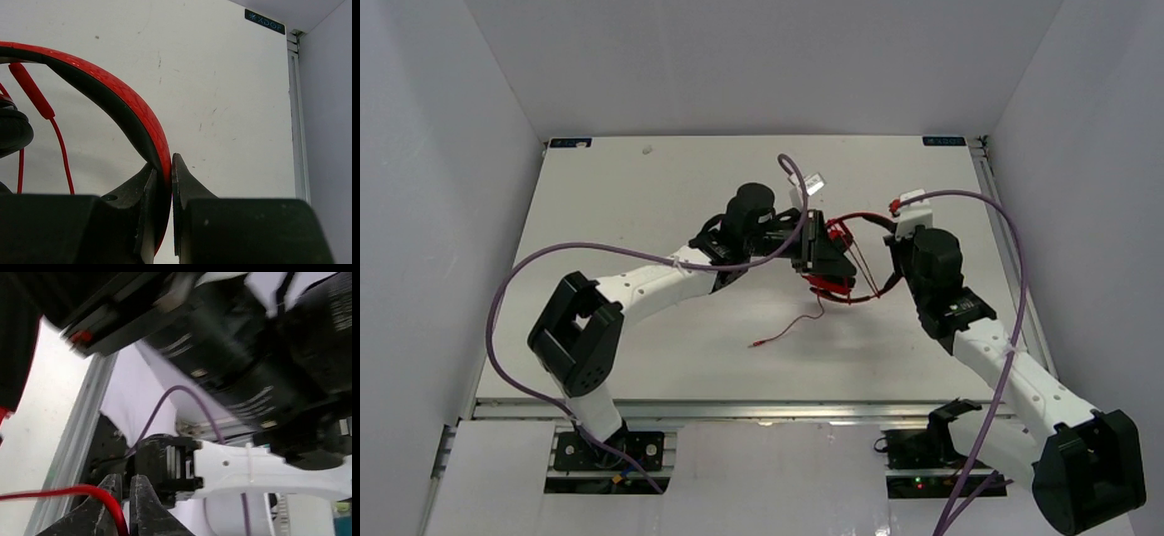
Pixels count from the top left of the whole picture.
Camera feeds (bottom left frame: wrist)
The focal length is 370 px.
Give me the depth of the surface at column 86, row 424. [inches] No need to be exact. ~20 inches
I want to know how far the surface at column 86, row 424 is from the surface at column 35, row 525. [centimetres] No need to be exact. ~18 centimetres
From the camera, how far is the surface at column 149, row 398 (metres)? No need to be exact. ~0.71 metres
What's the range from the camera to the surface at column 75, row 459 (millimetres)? ~476 millimetres
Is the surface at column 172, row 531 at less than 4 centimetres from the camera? no
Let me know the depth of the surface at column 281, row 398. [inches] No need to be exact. ~8 inches
